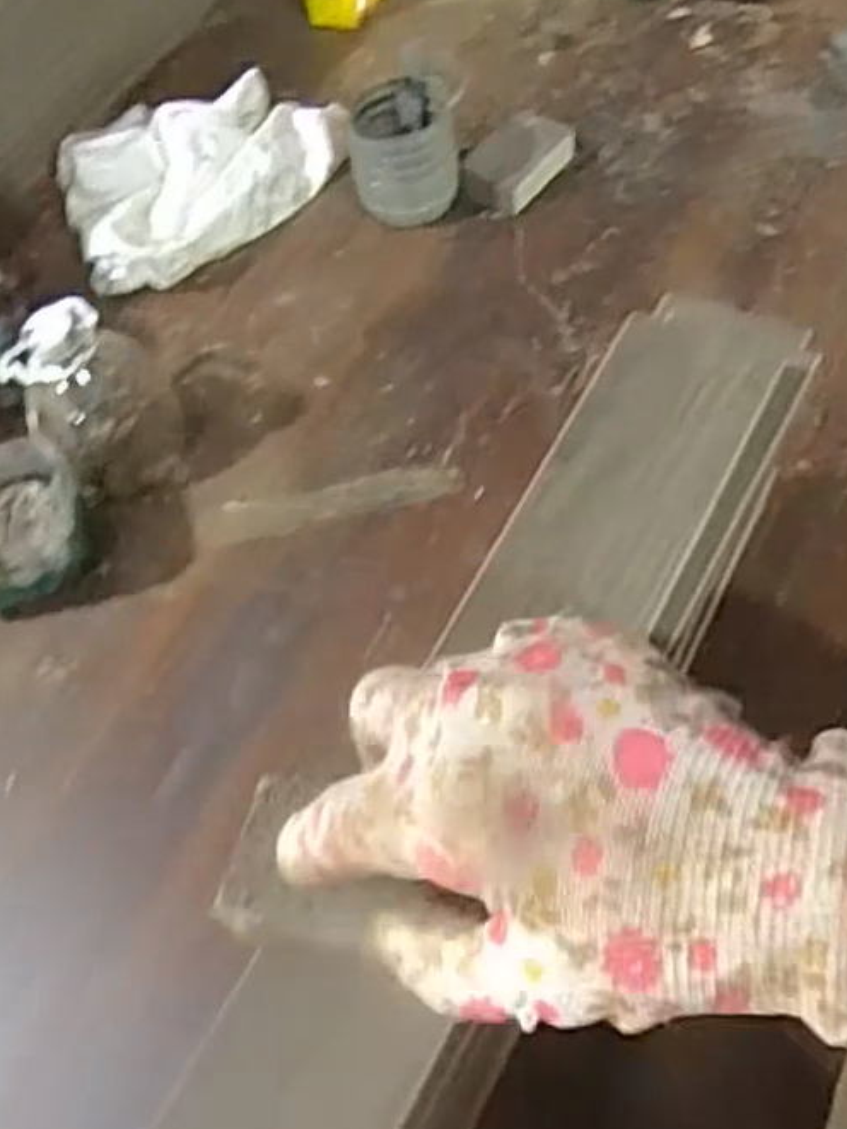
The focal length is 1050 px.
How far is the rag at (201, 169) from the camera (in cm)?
77.1
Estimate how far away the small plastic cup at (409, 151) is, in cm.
71.9
